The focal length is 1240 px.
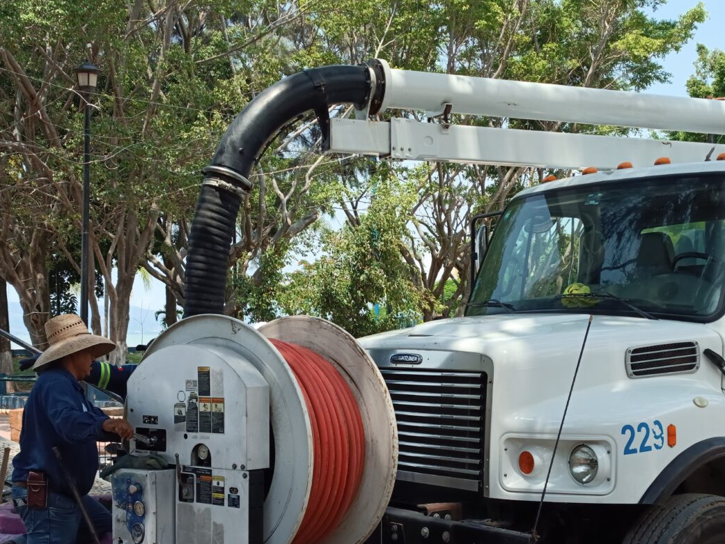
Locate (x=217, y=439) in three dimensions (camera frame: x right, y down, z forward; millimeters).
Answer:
(-679, 788, 5816)

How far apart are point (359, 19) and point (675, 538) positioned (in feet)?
63.3

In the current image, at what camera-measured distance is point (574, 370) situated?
5.94 metres

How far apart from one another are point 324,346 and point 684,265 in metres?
2.00

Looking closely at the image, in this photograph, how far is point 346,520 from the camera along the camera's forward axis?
592 cm

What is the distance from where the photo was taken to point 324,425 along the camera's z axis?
574 centimetres

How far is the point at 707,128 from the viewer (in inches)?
352

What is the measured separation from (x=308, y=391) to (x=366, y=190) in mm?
21634

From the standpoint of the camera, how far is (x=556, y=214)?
7.35 metres

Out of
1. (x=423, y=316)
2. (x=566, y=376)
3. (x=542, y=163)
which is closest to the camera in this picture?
(x=566, y=376)

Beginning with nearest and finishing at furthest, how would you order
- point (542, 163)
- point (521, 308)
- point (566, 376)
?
point (566, 376) < point (521, 308) < point (542, 163)

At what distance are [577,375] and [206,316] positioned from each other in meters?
1.86

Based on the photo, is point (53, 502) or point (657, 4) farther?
point (657, 4)

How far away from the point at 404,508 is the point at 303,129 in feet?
63.8

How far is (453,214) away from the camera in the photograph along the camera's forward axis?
2782 centimetres

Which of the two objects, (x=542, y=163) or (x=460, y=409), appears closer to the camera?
(x=460, y=409)

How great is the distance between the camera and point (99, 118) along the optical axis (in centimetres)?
2093

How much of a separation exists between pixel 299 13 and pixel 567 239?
16873mm

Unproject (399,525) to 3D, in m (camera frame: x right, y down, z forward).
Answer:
(0.18, 1.25, 6.03)

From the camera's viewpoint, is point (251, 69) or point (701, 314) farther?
point (251, 69)

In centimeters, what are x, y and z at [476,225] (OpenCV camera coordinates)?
(74, -29, 808)

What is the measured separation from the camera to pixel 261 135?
7279mm

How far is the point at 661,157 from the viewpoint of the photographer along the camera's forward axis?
347 inches
